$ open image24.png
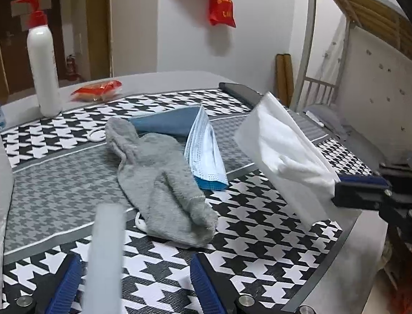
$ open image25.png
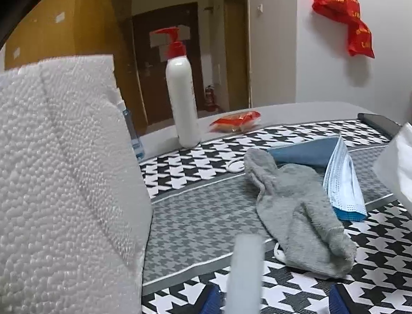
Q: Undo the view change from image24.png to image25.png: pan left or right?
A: right
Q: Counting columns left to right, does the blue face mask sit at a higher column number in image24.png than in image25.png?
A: no
